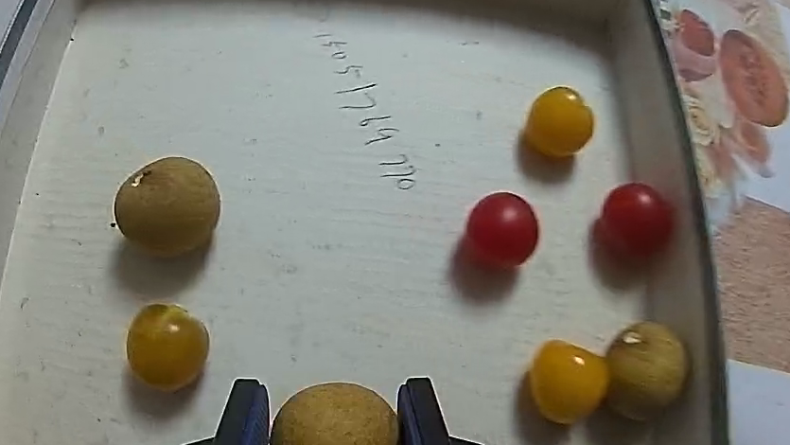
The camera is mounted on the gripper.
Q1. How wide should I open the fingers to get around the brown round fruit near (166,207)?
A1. 2.8cm wide.

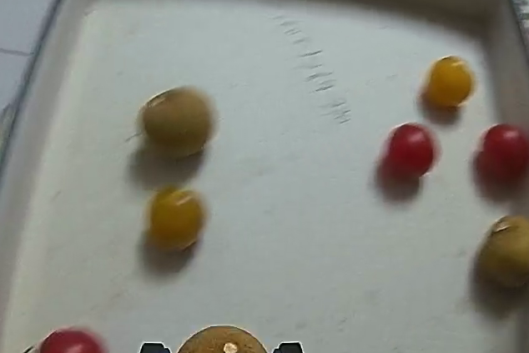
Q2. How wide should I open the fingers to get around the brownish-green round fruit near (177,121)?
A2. 2.6cm wide.

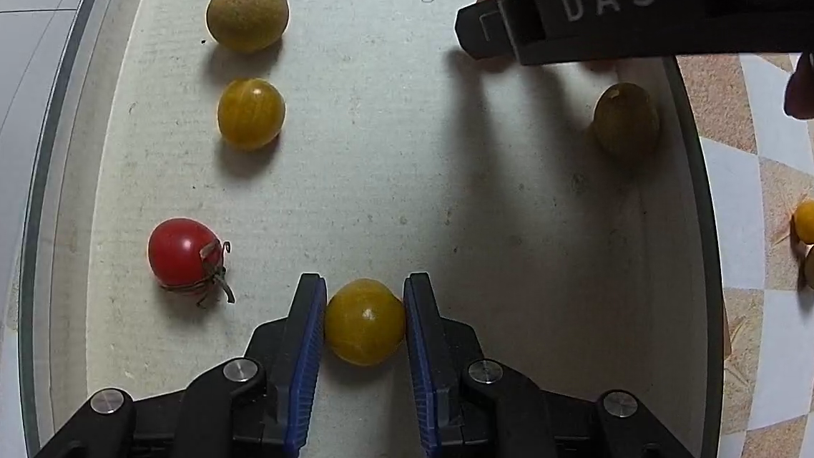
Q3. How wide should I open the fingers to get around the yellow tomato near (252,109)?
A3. 2.0cm wide.

